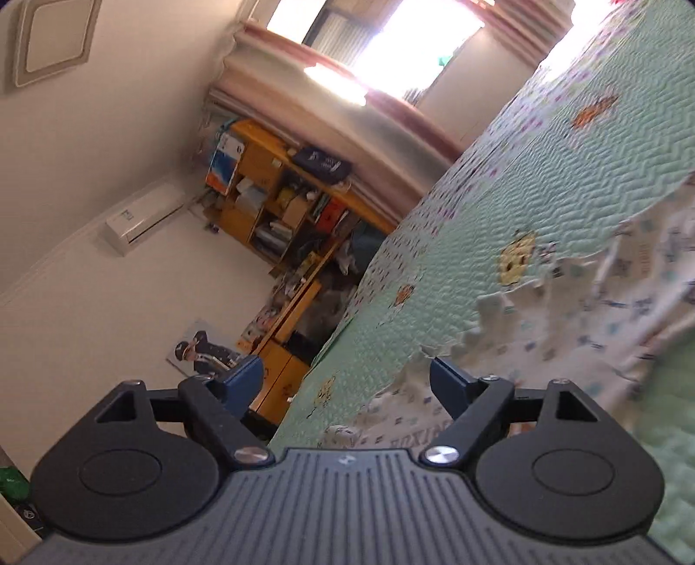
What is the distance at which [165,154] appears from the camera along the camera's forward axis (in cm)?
256.2

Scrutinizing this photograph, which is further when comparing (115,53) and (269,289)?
(269,289)

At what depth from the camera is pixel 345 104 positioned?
82.53 inches

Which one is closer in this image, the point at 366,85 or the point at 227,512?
the point at 227,512

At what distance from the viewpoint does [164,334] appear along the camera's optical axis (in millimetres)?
2039

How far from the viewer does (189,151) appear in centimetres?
277.4

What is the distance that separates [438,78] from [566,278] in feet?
7.91

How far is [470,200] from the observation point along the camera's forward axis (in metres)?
0.64

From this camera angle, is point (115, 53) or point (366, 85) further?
point (366, 85)

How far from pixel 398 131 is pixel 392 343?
1970 millimetres

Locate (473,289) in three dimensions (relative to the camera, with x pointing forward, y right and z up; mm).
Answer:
(393, 159, -7)

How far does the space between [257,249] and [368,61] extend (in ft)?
6.36

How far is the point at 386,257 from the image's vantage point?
1102 millimetres

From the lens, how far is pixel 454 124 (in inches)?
81.08

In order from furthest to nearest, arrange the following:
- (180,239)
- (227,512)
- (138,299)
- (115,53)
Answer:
(180,239), (138,299), (115,53), (227,512)

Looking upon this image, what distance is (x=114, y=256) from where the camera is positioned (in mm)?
2160

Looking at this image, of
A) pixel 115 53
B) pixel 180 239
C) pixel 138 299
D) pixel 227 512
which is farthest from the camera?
pixel 180 239

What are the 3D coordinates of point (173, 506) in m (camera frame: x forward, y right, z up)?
(0.039, -0.030, -0.038)

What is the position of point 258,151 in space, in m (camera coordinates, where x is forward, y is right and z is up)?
(2.324, -0.706, 1.038)

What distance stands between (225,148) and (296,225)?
0.90m

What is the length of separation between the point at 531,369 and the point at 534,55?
7.368 ft

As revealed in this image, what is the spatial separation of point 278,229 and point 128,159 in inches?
58.81

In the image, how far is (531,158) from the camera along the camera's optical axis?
0.46 meters
